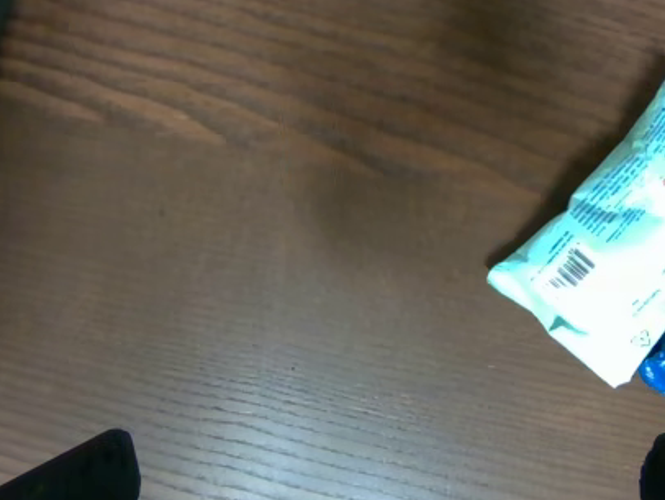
The barcode at pixel (577, 264) lies roughly 17.2 centimetres from the fingertips.
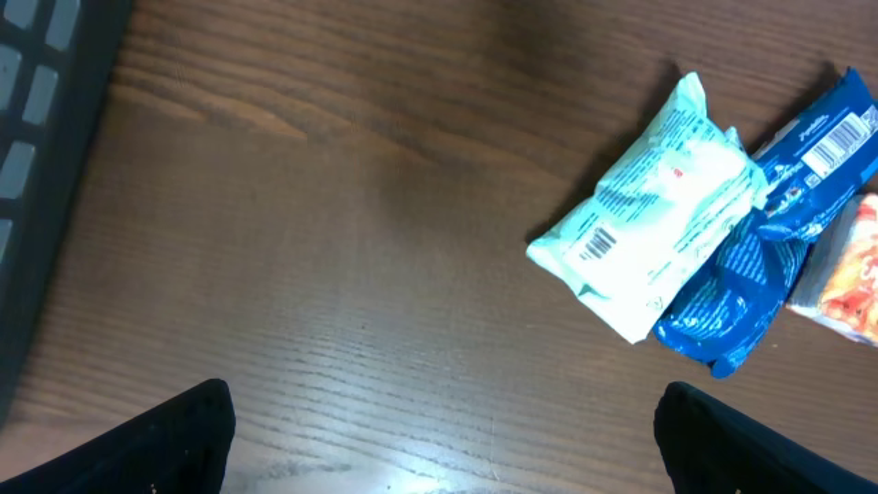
The blue packet at pixel (718, 317) lies roughly 21.3 centimetres from the fingertips.
